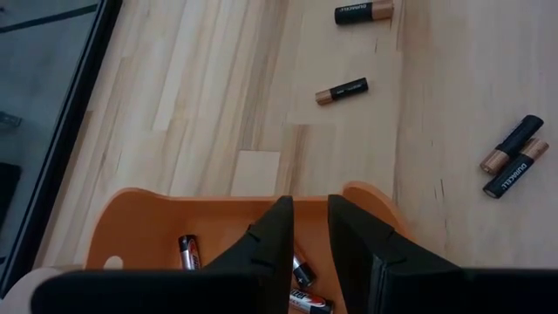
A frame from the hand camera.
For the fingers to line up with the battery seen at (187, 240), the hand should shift 9.1 cm to the left.
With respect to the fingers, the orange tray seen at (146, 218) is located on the left.
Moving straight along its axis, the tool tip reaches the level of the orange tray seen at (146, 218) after 9.1 cm.
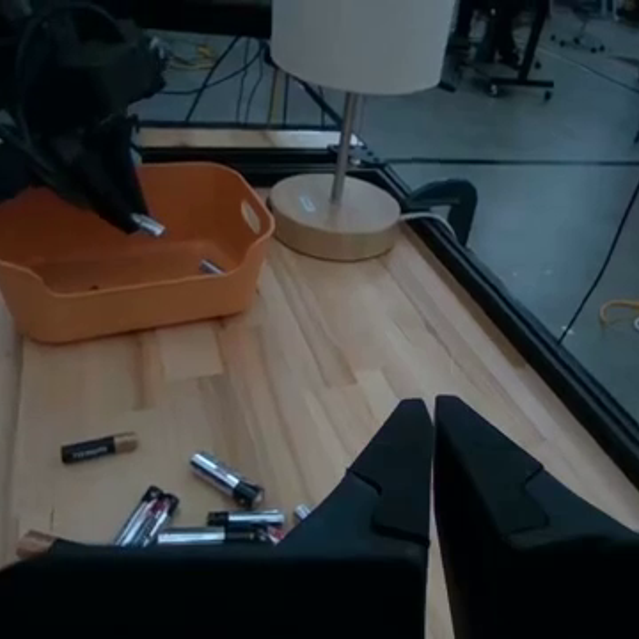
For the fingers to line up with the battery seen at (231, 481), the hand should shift 8.8 cm to the left.
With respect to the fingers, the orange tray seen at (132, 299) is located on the left.
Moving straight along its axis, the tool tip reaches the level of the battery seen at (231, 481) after 19.2 cm.
